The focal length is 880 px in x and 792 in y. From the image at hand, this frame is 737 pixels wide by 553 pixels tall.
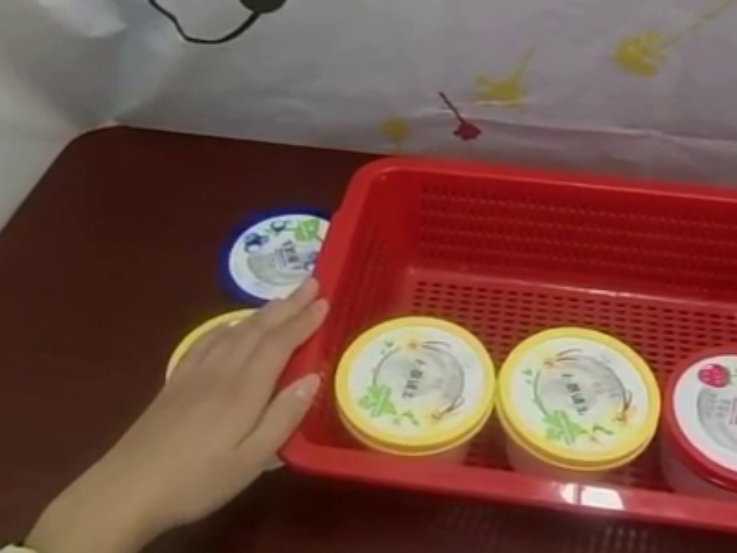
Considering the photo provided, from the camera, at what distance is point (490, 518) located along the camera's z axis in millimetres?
572

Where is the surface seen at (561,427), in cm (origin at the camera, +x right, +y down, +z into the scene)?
(11.2, 9.5, 51.2)

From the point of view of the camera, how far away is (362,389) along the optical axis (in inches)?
21.25

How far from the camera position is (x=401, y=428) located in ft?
1.713

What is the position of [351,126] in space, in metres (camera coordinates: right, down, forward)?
(-0.014, -0.148, 0.772)

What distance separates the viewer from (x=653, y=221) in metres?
0.623

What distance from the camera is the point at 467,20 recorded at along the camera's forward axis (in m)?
0.634

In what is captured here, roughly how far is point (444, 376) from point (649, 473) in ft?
0.534

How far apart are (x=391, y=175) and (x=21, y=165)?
32.7 cm

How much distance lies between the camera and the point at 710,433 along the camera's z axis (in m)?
0.507

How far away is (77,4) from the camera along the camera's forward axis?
0.694 m

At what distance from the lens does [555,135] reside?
0.728 m

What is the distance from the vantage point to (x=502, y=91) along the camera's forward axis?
69.0cm

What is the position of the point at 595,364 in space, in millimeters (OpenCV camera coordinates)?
(139, 59, 537)
